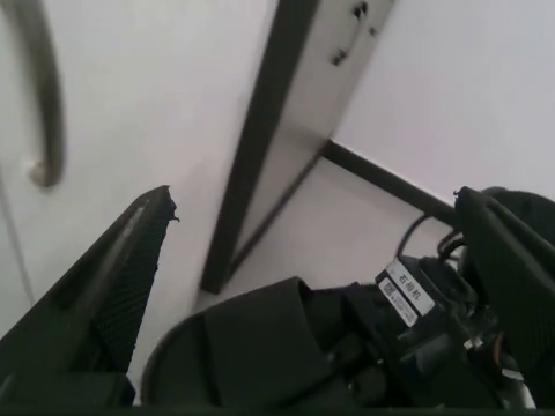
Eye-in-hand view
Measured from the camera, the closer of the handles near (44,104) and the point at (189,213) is the handles near (44,104).
